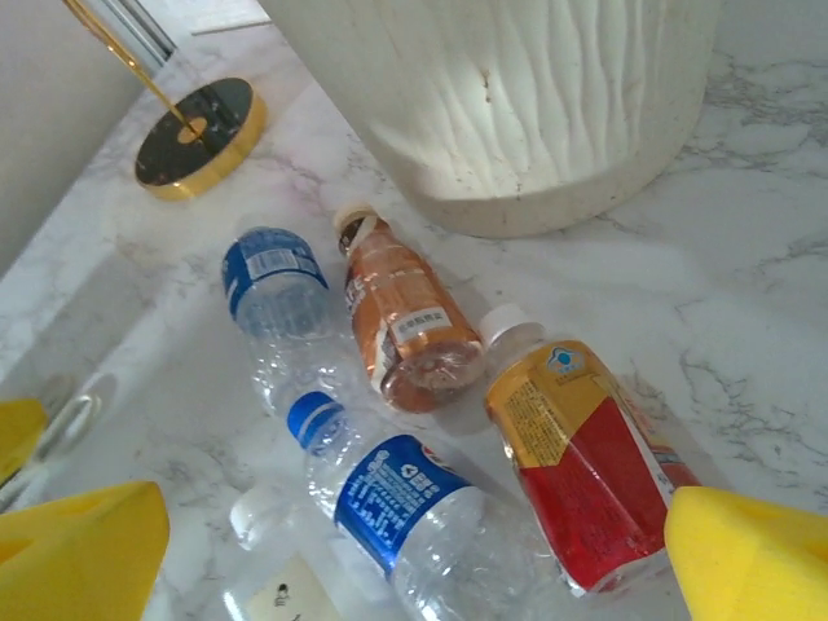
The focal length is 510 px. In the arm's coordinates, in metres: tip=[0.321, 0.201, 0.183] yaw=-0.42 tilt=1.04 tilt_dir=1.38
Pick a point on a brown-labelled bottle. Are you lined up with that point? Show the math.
Brown-labelled bottle: pixel (421, 348)
Spot straight below the gripper: (541, 576)
Offset right in the picture: about -0.040 m
Offset up in the picture: about 0.097 m
Picture right, in the arm's axes = (cos(yaw), sin(yaw)) = (cos(-0.42), sin(-0.42)) = (0.913, -0.408)
Picture up, in the arm's axes = (-sin(yaw), cos(yaw)) = (0.408, 0.913)
Move = offset right * picture right + offset up * picture up = -0.040 * (0.913, -0.408) + 0.097 * (0.408, 0.913) = (0.003, 0.105) m
Target = tip + move = (0.321, 0.201) + (0.003, 0.105) = (0.324, 0.306) m
Distance to move = sqrt(0.003^2 + 0.105^2) = 0.105 m
Lined up (within 0.02 m)? 0.105 >= 0.02, so no
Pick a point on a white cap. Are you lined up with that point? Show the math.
White cap: pixel (507, 316)
Spot straight below the gripper: (541, 576)
Offset right in the picture: about 0.000 m
Offset up in the picture: about 0.114 m
Picture right, in the arm's axes = (cos(yaw), sin(yaw)) = (cos(-0.42), sin(-0.42)) = (0.913, -0.408)
Picture up, in the arm's axes = (-sin(yaw), cos(yaw)) = (0.408, 0.913)
Move = offset right * picture right + offset up * picture up = 0.000 * (0.913, -0.408) + 0.114 * (0.408, 0.913) = (0.047, 0.104) m
Target = tip + move = (0.321, 0.201) + (0.047, 0.104) = (0.368, 0.305) m
Distance to move = sqrt(0.047^2 + 0.104^2) = 0.114 m
Lined up (within 0.02 m)? 0.114 >= 0.02, so no
